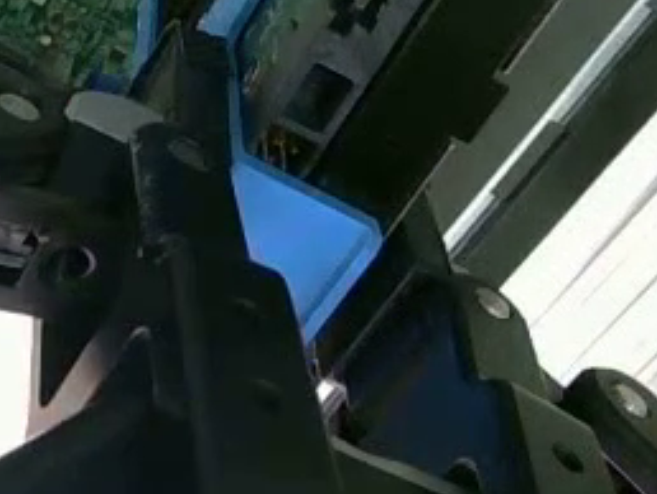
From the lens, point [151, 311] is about 89 mm away.
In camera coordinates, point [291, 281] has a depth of 128 mm.
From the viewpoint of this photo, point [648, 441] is 116 mm away.
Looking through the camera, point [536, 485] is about 90 mm away.
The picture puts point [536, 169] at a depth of 334 mm.
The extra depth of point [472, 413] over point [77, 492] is 34 mm.
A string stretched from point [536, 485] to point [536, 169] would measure 253 mm.
